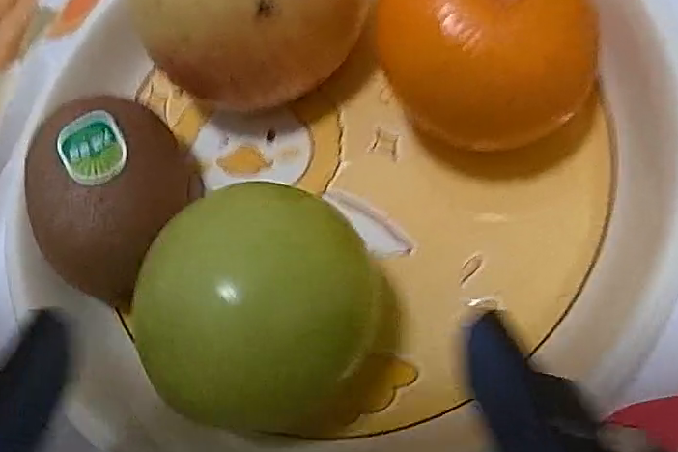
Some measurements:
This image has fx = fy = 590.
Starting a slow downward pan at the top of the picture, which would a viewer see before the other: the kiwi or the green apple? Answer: the kiwi
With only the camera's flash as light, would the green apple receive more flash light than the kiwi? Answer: yes
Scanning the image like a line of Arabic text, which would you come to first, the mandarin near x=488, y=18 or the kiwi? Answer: the mandarin
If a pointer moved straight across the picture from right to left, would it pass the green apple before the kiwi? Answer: yes
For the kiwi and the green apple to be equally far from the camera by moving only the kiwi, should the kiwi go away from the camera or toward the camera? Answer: toward the camera
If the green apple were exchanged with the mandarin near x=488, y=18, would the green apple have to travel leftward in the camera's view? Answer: no
